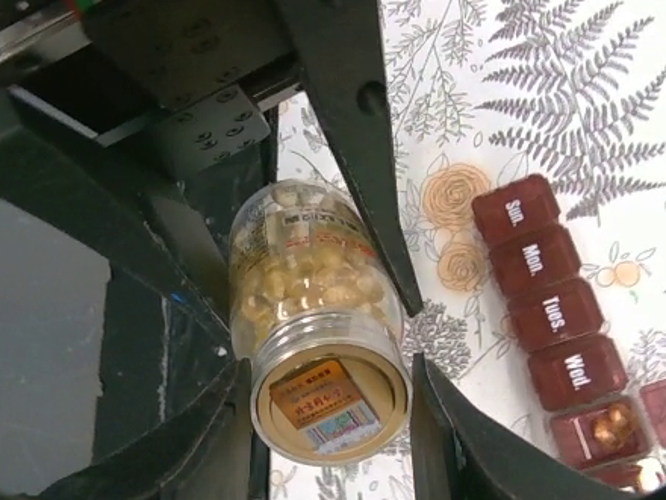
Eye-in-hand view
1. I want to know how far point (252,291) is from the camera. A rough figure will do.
17 cm.
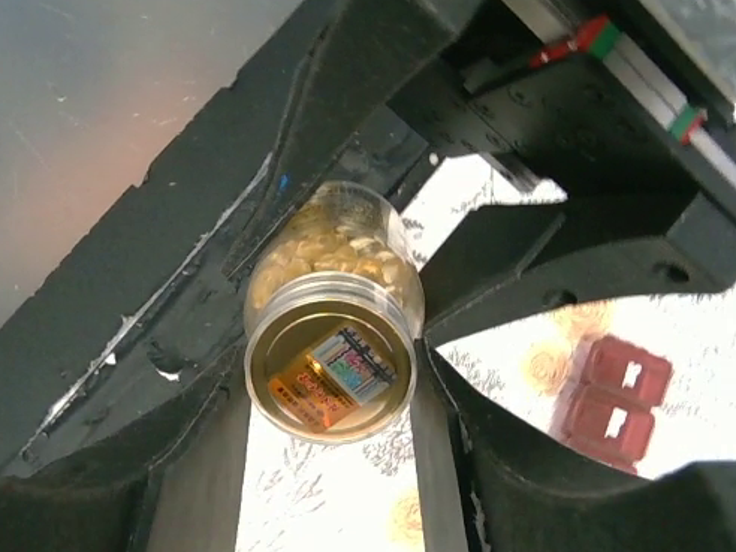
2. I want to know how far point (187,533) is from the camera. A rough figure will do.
8 cm.
